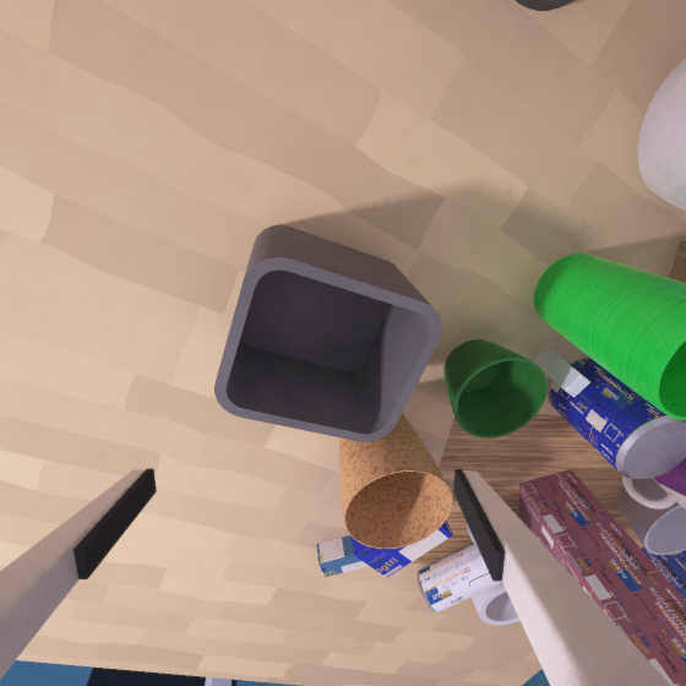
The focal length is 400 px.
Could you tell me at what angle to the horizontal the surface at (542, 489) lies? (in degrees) 90°
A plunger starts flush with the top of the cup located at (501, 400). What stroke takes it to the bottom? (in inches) 2 inches
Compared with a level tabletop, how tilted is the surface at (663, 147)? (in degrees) 81°
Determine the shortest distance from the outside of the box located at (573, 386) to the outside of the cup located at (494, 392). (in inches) 1 inch
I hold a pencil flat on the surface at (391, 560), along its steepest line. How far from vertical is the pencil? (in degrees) 90°
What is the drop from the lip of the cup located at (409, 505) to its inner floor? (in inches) 5 inches
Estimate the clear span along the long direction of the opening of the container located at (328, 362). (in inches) 5 inches
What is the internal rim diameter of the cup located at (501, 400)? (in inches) 3 inches
